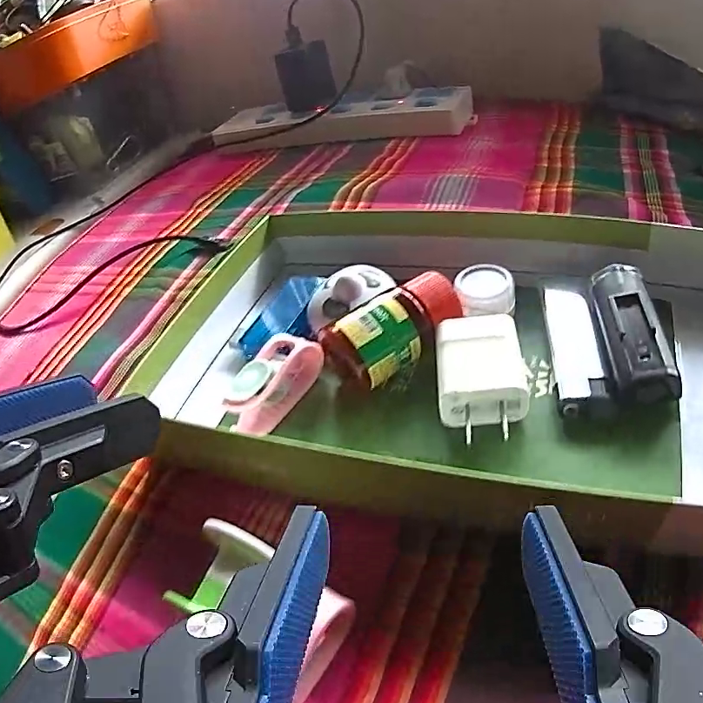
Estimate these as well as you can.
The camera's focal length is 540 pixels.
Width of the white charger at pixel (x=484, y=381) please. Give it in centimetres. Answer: 3.3 cm, roughly.
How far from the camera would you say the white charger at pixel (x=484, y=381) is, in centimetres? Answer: About 19.4 cm from the camera.
